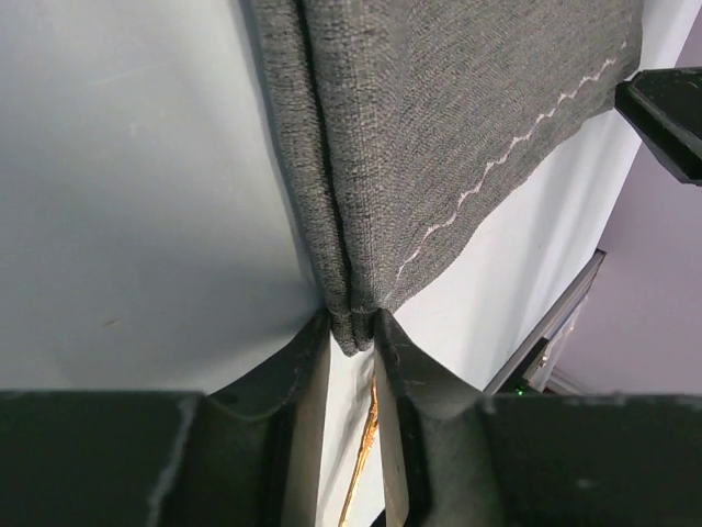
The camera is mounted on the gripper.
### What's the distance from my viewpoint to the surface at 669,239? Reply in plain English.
The camera's distance to the surface at 669,239 comes out to 586 mm.

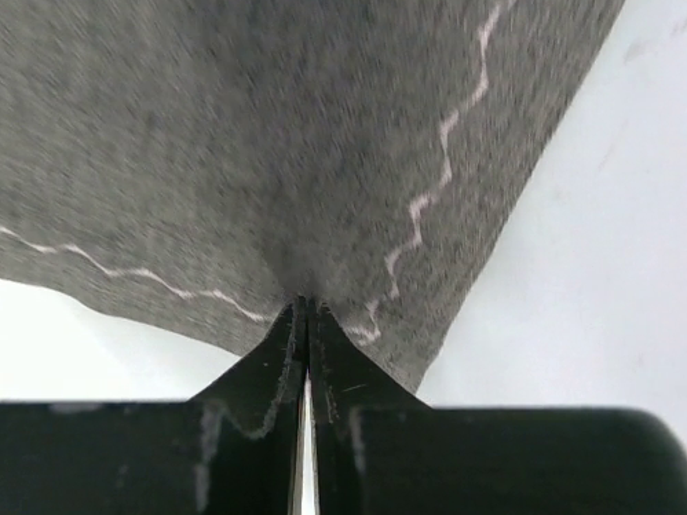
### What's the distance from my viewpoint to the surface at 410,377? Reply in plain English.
The camera's distance to the surface at 410,377 comes out to 177 mm.

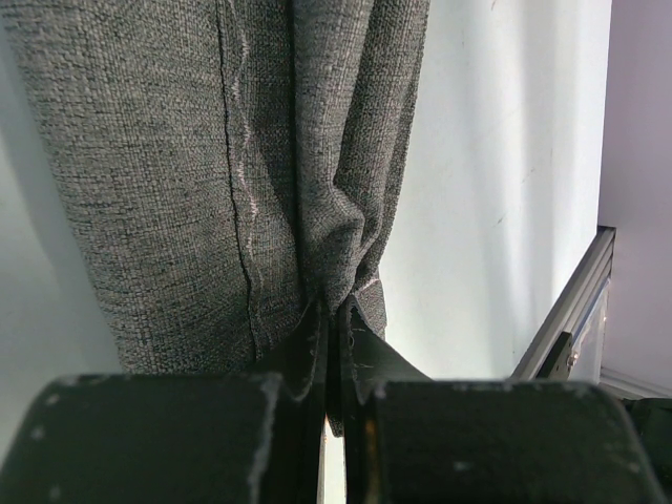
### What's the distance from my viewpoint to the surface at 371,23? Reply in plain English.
The camera's distance to the surface at 371,23 comes out to 130 mm.

